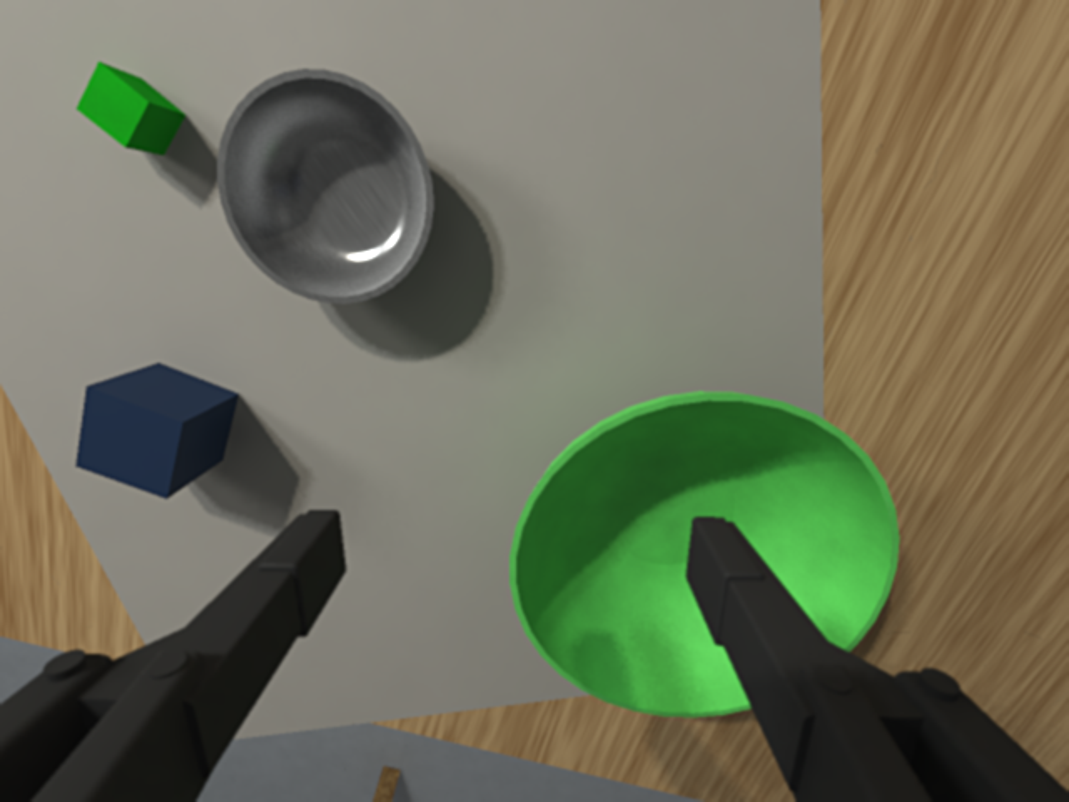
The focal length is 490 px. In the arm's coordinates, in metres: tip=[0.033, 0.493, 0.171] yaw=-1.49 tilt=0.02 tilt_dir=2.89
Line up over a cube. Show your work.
Cube: at (154, 428)
Going straight down, the gripper lands at: (531, 381)
Error right in the picture ≈ -0.169 m
Error up in the picture ≈ -0.012 m
Picture right, in the arm's axes = (cos(yaw), sin(yaw)) = (cos(-1.49), sin(-1.49)) = (0.081, -0.997)
Picture up, in the arm's axes = (-sin(yaw), cos(yaw)) = (0.997, 0.081)
Move = error right * picture right + error up * picture up = -0.169 * (0.081, -0.997) + (-0.012) * (0.997, 0.081) = (-0.026, 0.168) m
New position = tip + move = (0.033, 0.493) + (-0.026, 0.168) = (0.007, 0.661) m
Distance to move = sqrt((-0.026)^2 + 0.168^2) = 0.170 m
Lined up already (within 0.02 m)? 0.170 >= 0.02, so no
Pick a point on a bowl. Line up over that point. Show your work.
Bowl: at (635, 540)
Going straight down, the gripper lands at: (531, 381)
Error right in the picture ≈ 0.060 m
Error up in the picture ≈ -0.091 m
Picture right, in the arm's axes = (cos(yaw), sin(yaw)) = (cos(-1.49), sin(-1.49)) = (0.081, -0.997)
Picture up, in the arm's axes = (-sin(yaw), cos(yaw)) = (0.997, 0.081)
Move = error right * picture right + error up * picture up = 0.060 * (0.081, -0.997) + (-0.091) * (0.997, 0.081) = (-0.086, -0.067) m
New position = tip + move = (0.033, 0.493) + (-0.086, -0.067) = (-0.053, 0.426) m
Distance to move = sqrt((-0.086)^2 + (-0.067)^2) = 0.109 m
Lined up already (within 0.02 m)? 0.109 >= 0.02, so no
